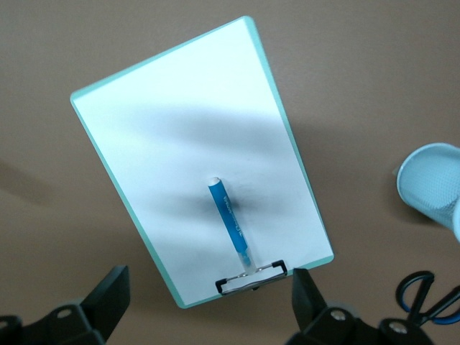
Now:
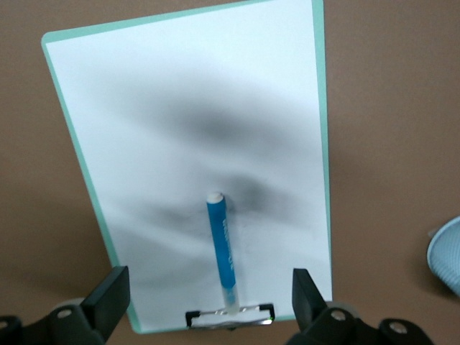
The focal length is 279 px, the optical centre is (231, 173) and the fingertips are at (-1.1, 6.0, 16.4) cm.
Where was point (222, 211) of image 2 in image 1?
[221, 190]
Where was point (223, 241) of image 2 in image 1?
[228, 213]
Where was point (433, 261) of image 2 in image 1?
[405, 195]
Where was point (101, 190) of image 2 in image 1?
[130, 196]
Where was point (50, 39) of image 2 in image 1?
[76, 96]
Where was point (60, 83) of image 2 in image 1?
[87, 126]
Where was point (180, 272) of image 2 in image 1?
[203, 248]
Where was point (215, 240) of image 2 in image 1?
[221, 214]
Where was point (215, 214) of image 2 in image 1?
[217, 193]
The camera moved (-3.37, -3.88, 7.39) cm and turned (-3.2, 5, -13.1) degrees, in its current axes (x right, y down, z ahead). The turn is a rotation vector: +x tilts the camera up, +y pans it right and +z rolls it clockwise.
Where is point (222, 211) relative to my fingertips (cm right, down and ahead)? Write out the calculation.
Match in image 1: (221, 190)
Lens distortion: small
Without the rotation = (221, 190) rotated by (3.2, -5, 13.1) degrees = (195, 169)
Disparity in y = 169 - 211 = -42 px
Pixels from centre = 169 - 173 = -4 px
Depth = (focal length · move down - pixels from centre · move ahead) / disparity = (279 · (-3.88) - (-4) · 7.39) / (-42) = (-1082.52 - (-29.56)) / (-42) = -1052.96 / (-42) = 25.1 cm
Right of the camera = (x - centre x) · depth / focal length = (222 - 231) · 25.1 / 279 = -0.8 cm
Down from the camera = (y - centre y) · depth / focal length = (211 - 173) · 25.1 / 279 = 3.4 cm
From the fingertips = (right, down, depth) - fingertips = (-0.8, 3.4, 25.1) - (-1.1, 6.0, 16.4) = (0.3, -2.6, 8.7) cm
Between the fingers? no
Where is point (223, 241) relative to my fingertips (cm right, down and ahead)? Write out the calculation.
Match in image 1: (228, 213)
Lens distortion: small
Without the rotation = (228, 213) rotated by (3.2, -5, 13.1) degrees = (197, 193)
Disparity in y = 193 - 241 = -48 px
Pixels from centre = 193 - 173 = 20 px
Depth = (focal length · move down - pixels from centre · move ahead) / disparity = (279 · (-3.88) - 20 · 7.39) / (-48) = (-1082.52 - 147.8) / (-48) = -1230.32 / (-48) = 25.6 cm
Right of the camera = (x - centre x) · depth / focal length = (223 - 231) · 25.6 / 279 = -0.7 cm
Down from the camera = (y - centre y) · depth / focal length = (241 - 173) · 25.6 / 279 = 6.2 cm
From the fingertips = (right, down, depth) - fingertips = (-0.7, 6.2, 25.6) - (-1.1, 6.0, 16.4) = (0.4, 0.2, 9.2) cm
Between the fingers? no
